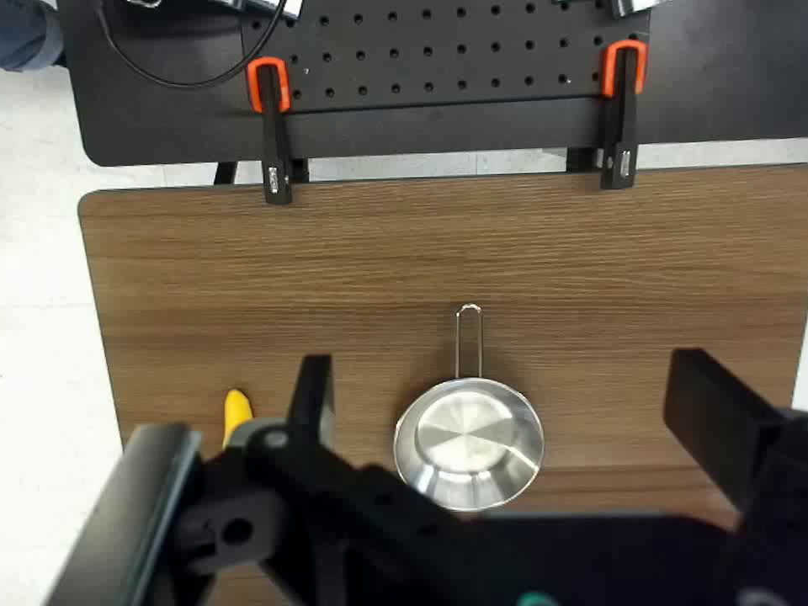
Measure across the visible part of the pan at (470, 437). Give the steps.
True span: about 12.0 cm
Edges: (428, 389), (545, 450)
Span in the image = sqrt((545 - 428)^2 + (450 - 389)^2) = 132 px
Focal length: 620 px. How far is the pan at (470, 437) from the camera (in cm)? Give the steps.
Depth = focal length * true span / span in the image = 620 * 12.0 / 132 = 56.4 cm
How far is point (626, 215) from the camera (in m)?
0.513
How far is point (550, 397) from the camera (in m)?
0.572
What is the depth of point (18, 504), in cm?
147.6
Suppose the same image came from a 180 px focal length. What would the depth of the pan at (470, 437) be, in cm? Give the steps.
Depth = focal length * true span / span in the image = 180 * 12.0 / 132 = 16.4 cm
